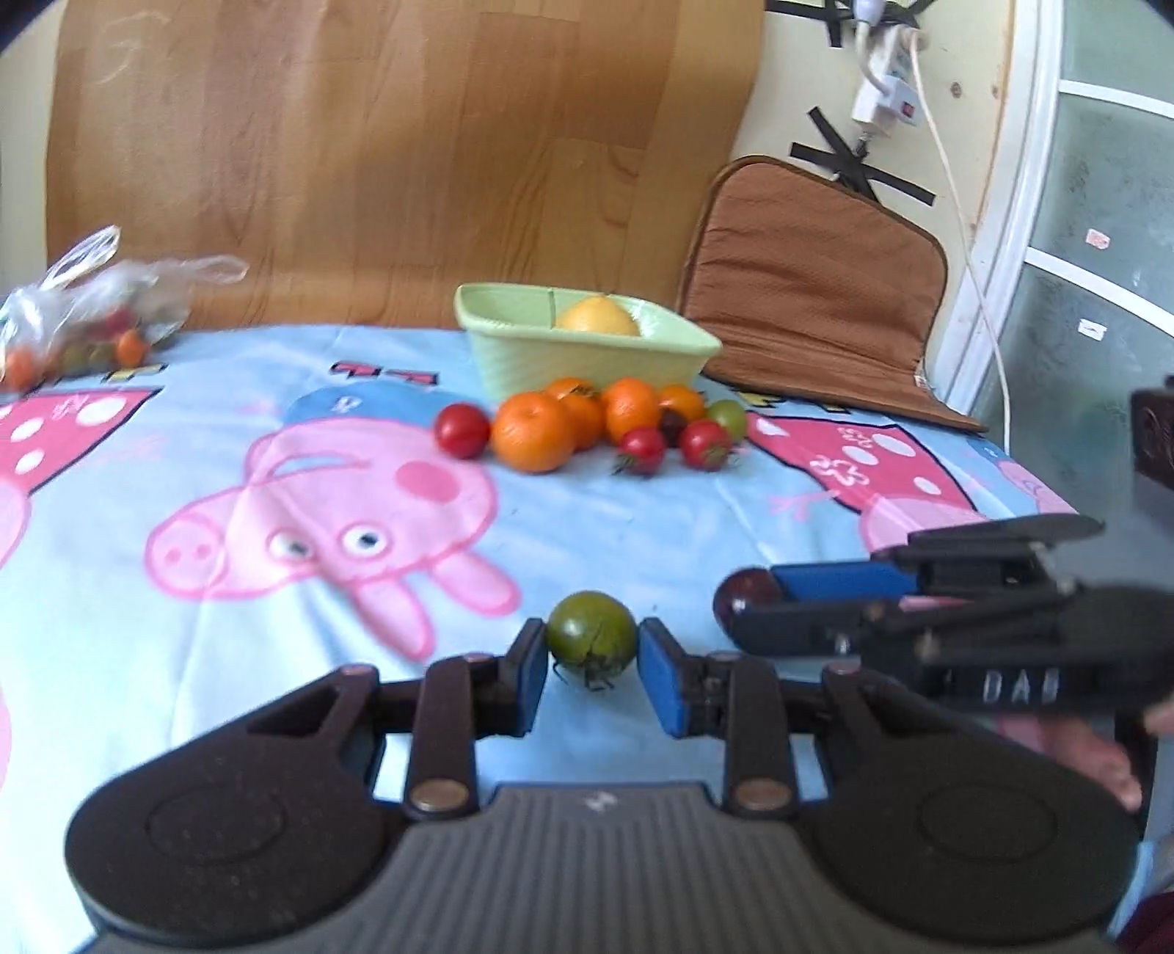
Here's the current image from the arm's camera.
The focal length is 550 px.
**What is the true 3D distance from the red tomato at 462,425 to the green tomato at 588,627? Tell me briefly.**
Looks like 14.6cm.

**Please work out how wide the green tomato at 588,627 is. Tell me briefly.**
Just about 2.6cm.

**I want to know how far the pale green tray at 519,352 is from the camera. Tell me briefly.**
Maybe 30.8cm.

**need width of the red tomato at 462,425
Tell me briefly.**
About 2.8cm, judging by the image.

